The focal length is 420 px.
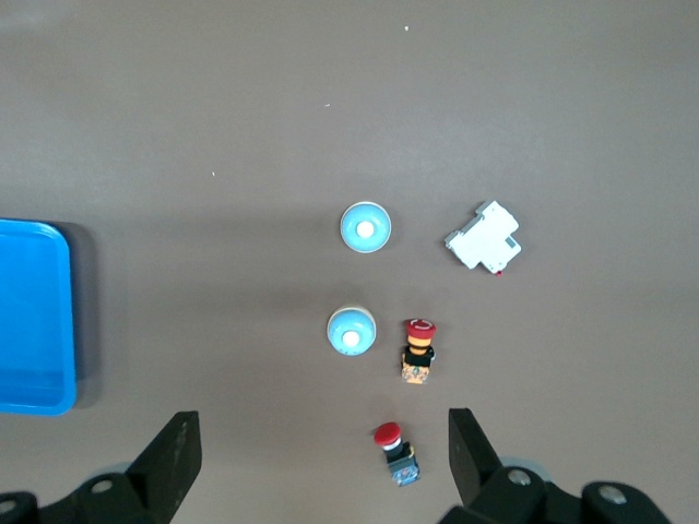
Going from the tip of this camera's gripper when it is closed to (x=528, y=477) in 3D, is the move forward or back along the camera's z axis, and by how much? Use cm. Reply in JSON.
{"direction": "back", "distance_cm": 6.1}

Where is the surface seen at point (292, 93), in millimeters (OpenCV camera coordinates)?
(-73, -209, 516)

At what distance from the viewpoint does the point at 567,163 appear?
51.4 centimetres

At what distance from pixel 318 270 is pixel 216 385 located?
22.0cm

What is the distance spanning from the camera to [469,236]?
504mm

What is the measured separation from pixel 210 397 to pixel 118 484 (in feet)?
1.719

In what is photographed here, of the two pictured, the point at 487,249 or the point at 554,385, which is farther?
the point at 554,385

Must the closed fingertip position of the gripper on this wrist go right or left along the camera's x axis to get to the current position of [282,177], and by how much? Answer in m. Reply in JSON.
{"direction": "left", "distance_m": 0.077}

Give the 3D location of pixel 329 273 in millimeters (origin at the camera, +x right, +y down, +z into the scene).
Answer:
(-30, 13, 553)

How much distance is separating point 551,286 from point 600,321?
0.266 ft

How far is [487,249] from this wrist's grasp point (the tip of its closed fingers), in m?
0.390

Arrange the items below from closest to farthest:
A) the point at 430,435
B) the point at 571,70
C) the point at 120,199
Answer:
the point at 571,70, the point at 120,199, the point at 430,435

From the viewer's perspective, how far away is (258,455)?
60.4 cm

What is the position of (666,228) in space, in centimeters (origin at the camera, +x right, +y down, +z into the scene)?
(39.2, -4.4, 52.2)

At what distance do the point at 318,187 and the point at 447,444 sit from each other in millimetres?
394

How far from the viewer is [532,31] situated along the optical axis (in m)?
0.490

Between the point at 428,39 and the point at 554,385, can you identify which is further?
the point at 554,385

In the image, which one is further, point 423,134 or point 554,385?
point 554,385

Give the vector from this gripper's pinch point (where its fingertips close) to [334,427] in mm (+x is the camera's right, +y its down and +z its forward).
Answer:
(-14, 170, 426)

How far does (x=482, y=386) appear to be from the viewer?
0.570 meters

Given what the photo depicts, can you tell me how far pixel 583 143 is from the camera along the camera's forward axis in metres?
0.509

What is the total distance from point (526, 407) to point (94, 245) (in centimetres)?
62.2

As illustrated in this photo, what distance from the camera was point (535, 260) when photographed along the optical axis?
0.537m

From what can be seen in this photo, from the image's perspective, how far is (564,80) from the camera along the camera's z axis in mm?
498

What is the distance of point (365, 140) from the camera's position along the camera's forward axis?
0.521m

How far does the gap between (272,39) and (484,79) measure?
25.9 cm

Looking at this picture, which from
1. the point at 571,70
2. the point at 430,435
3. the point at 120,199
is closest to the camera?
the point at 571,70
